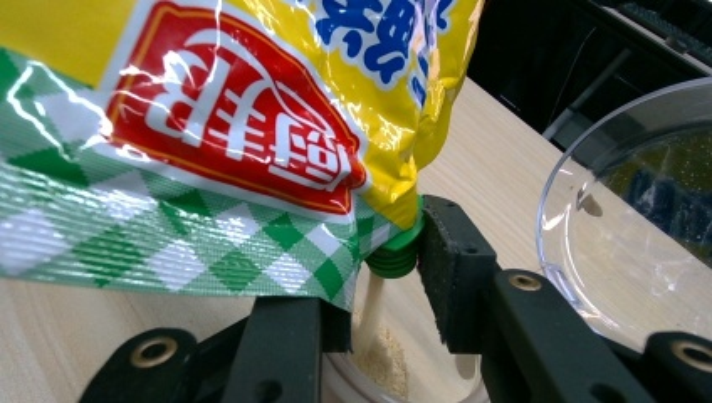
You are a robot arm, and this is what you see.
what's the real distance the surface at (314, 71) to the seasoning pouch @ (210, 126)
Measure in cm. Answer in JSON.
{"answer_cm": 2}
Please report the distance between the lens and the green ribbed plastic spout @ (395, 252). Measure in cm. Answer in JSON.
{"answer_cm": 9}
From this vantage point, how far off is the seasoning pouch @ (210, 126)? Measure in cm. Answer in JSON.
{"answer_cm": 6}
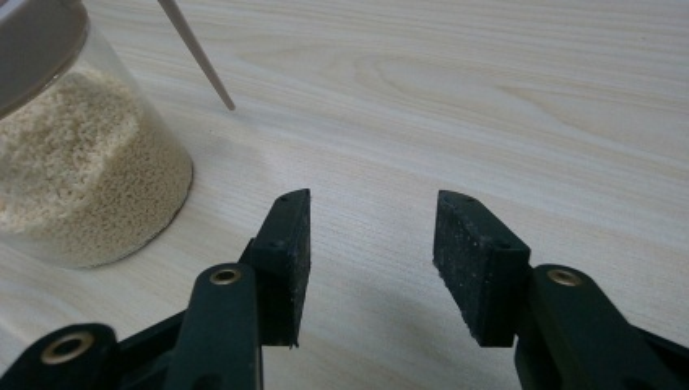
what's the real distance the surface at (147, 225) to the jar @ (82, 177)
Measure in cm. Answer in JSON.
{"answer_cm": 3}
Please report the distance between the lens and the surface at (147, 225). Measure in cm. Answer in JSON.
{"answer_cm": 15}
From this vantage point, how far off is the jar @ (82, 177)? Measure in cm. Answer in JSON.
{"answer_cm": 12}
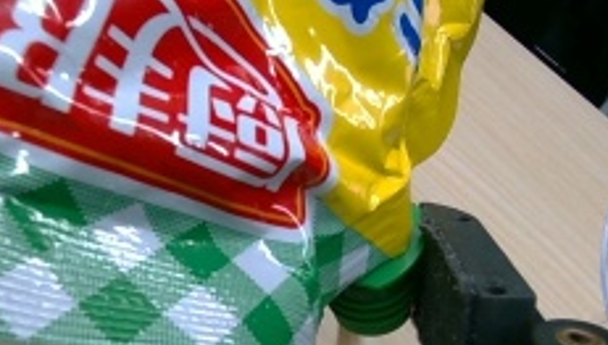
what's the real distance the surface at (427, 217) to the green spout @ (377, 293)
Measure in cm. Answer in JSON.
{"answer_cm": 2}
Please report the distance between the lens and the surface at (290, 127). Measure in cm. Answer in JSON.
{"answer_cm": 7}
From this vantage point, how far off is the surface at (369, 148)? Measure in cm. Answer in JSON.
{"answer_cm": 8}
